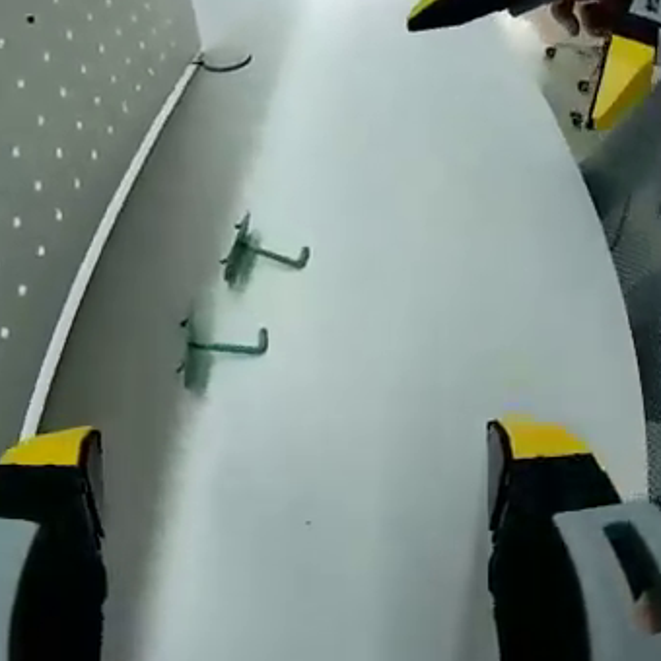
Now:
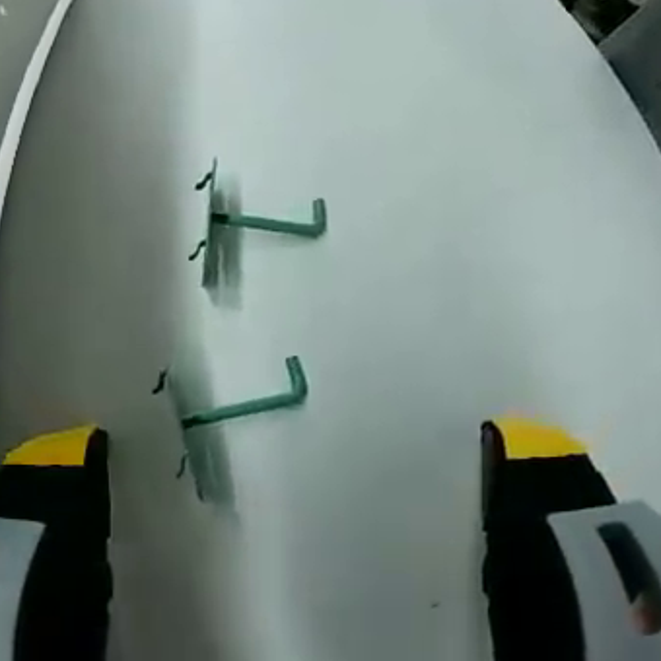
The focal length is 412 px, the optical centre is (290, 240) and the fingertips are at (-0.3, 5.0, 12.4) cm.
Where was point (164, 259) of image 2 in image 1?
[204, 260]
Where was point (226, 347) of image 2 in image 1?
[228, 314]
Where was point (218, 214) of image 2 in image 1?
[242, 242]
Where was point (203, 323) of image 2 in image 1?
[218, 299]
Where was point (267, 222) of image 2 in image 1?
[271, 253]
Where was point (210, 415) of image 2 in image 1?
[206, 345]
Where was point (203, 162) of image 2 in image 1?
[240, 213]
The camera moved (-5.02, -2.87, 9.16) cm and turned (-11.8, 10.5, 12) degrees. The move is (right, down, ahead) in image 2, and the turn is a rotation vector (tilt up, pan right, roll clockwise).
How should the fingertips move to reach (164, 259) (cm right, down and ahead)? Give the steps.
Same point in image 1: (204, 260)
Lens distortion: small
Corrected for the turn = (204, 260) rotated by (11.8, -10.5, -12) degrees = (118, 201)
Parallax in y = 201 - 259 = -58 px
Pixels from centre = 201 - 240 = -39 px
Depth = (focal length · move down - pixels from centre · move ahead) / parallax = (412 · (-2.87) - (-39) · 9.16) / (-58) = (-1182.44 - (-357.24)) / (-58) = -825.2 / (-58) = 14.2 cm
Right of the camera ≈ -4.5 cm
Down from the camera ≈ 0.7 cm
From the fingertips = (right, down, depth) - fingertips = (-4.5, 0.7, 14.2) - (-0.3, 5.0, 12.4) = (-4.2, -4.3, 1.8) cm
If I closed now, would that point be between the fingertips? no
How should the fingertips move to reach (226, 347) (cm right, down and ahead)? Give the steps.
Same point in image 1: (228, 314)
Lens distortion: small
Corrected for the turn = (228, 314) rotated by (11.8, -10.5, -12) degrees = (159, 250)
Parallax in y = 250 - 347 = -97 px
Pixels from centre = 250 - 240 = 10 px
Depth = (focal length · move down - pixels from centre · move ahead) / parallax = (412 · (-2.87) - 10 · 9.16) / (-97) = (-1182.44 - 91.6) / (-97) = -1274.04 / (-97) = 13.1 cm
Right of the camera = (x - centre x) · depth / focal length = (226 - 290) · 13.1 / 412 = -2.0 cm
Down from the camera = (y - centre y) · depth / focal length = (347 - 240) · 13.1 / 412 = 3.4 cm
From the fingertips = (right, down, depth) - fingertips = (-2.0, 3.4, 13.1) - (-0.3, 5.0, 12.4) = (-1.7, -1.6, 0.7) cm
If I closed now, would that point be between the fingertips? maybe
